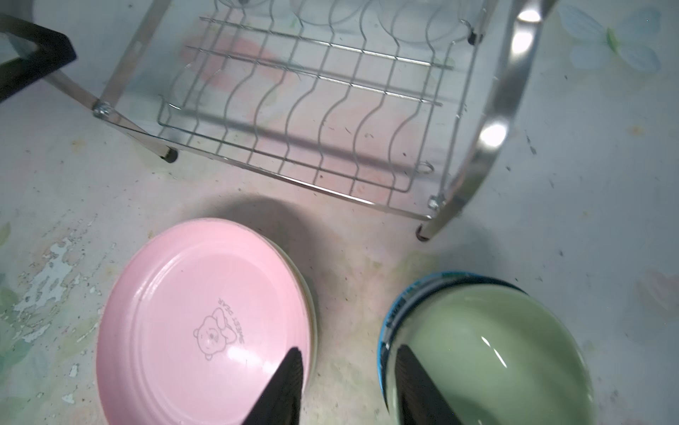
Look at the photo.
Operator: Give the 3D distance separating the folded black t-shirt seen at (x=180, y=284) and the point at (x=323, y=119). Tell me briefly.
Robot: I don't see the folded black t-shirt anywhere in the frame.
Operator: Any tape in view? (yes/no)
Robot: no
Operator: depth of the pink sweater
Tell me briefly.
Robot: I don't see any pink sweater in this image.
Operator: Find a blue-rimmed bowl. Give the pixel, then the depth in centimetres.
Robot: (x=386, y=331), 17.6 centimetres
